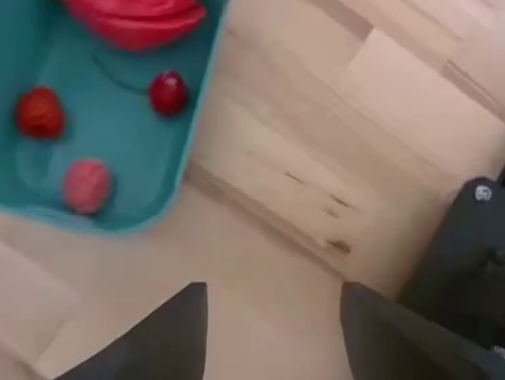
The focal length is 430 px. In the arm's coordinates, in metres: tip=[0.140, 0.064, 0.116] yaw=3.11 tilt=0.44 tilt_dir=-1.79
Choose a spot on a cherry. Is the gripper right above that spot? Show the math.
Cherry: at (169, 88)
Going straight down, the gripper lands at: (239, 271)
Offset right in the image ≈ -0.040 m
Offset up in the image ≈ 0.098 m
Image right, in the arm's axes = (cos(yaw), sin(yaw)) = (cos(3.11), sin(3.11)) = (-1.000, 0.032)
Image up, in the arm's axes = (-sin(yaw), cos(yaw)) = (-0.032, -1.000)
Move = offset right × image right + offset up × image up = -0.040 × (-1.000, 0.032) + 0.098 × (-0.032, -1.000) = (0.037, -0.099) m
Goal = tip + move = (0.140, 0.064) + (0.037, -0.099) = (0.177, -0.035) m
Length of the move = √(0.037² + (-0.099)²) = 0.106 m
Lined up (within 0.02 m)? 0.106 ≥ 0.02, so no
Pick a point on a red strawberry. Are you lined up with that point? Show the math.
Red strawberry: at (41, 117)
Going straight down, the gripper lands at: (239, 271)
Offset right in the image ≈ -0.105 m
Offset up in the image ≈ 0.080 m
Image right, in the arm's axes = (cos(yaw), sin(yaw)) = (cos(3.11), sin(3.11)) = (-1.000, 0.032)
Image up, in the arm's axes = (-sin(yaw), cos(yaw)) = (-0.032, -1.000)
Move = offset right × image right + offset up × image up = -0.105 × (-1.000, 0.032) + 0.080 × (-0.032, -1.000) = (0.102, -0.083) m
Goal = tip + move = (0.140, 0.064) + (0.102, -0.083) = (0.242, -0.019) m
Length of the move = √(0.102² + (-0.083)²) = 0.132 m
Lined up (within 0.02 m)? 0.132 ≥ 0.02, so no
